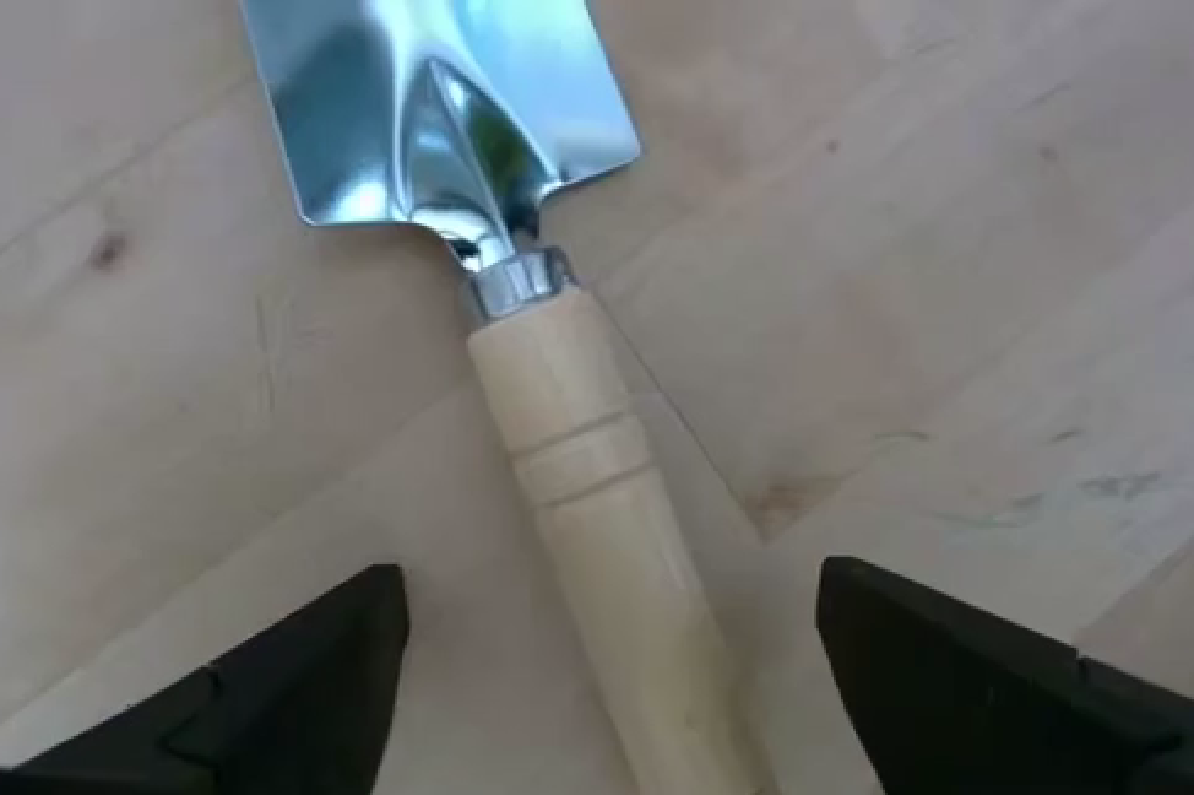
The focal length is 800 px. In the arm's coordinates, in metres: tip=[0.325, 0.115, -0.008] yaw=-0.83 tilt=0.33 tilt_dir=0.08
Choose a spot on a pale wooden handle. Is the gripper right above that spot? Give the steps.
Pale wooden handle: at (609, 577)
Going straight down, the gripper lands at: (602, 589)
Error right in the image ≈ -0.003 m
Error up in the image ≈ 0.006 m
Image right, in the arm's axes = (cos(yaw), sin(yaw)) = (cos(-0.83), sin(-0.83)) = (0.675, -0.738)
Image up, in the arm's axes = (-sin(yaw), cos(yaw)) = (0.738, 0.675)
Move = error right × image right + error up × image up = -0.003 × (0.675, -0.738) + 0.006 × (0.738, 0.675) = (0.002, 0.006) m
Goal = tip + move = (0.325, 0.115) + (0.002, 0.006) = (0.327, 0.121) m
Length of the move = √(0.002² + 0.006²) = 0.006 m
Lined up (within 0.02 m)? 0.006 < 0.02, so yes
